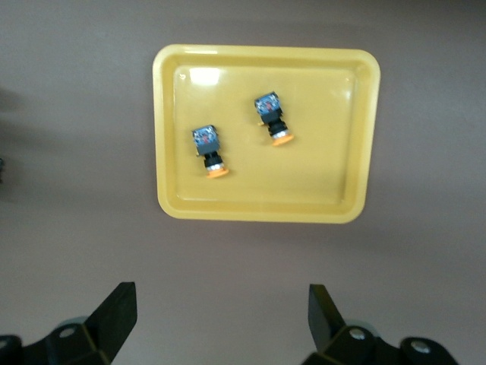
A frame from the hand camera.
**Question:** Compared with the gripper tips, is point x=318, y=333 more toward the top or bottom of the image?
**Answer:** bottom

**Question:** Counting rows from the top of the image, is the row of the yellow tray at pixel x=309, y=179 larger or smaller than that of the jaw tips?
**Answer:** smaller

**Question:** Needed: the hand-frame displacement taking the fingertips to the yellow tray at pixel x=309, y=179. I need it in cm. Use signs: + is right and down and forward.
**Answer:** [12.1, -2.9, 33.0]

